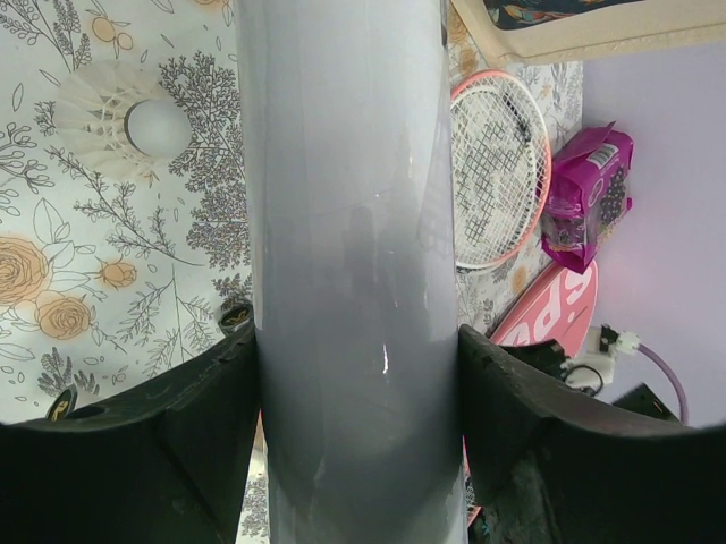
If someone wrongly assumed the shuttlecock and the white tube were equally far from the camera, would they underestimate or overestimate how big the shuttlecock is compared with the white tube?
Underestimate.

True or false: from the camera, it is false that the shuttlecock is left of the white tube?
False.

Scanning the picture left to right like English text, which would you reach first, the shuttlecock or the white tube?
The shuttlecock.

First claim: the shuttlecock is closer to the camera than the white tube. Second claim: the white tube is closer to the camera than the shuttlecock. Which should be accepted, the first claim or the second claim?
The second claim.

